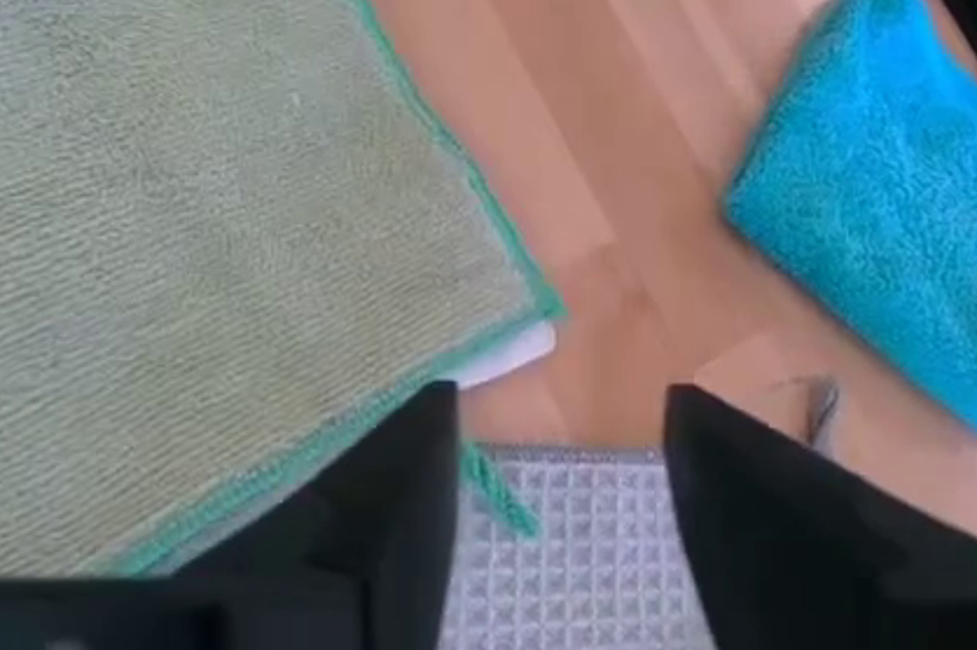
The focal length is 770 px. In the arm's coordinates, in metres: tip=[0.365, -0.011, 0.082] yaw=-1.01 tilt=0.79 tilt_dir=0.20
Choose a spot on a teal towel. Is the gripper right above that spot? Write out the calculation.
Teal towel: pixel (915, 202)
Where the gripper would land: (422, 490)
Offset right in the picture ≈ 0.182 m
Offset up in the picture ≈ 0.111 m
Picture right, in the arm's axes = (cos(yaw), sin(yaw)) = (cos(-1.01), sin(-1.01)) = (0.532, -0.847)
Picture up, in the arm's axes = (-sin(yaw), cos(yaw)) = (0.847, 0.532)
Move = offset right × picture right + offset up × picture up = 0.182 × (0.532, -0.847) + 0.111 × (0.847, 0.532) = (0.191, -0.095) m
Goal = tip + move = (0.365, -0.011) + (0.191, -0.095) = (0.556, -0.106) m
Length of the move = √(0.191² + (-0.095)²) = 0.213 m
Lined up (within 0.02 m)? 0.213 ≥ 0.02, so no
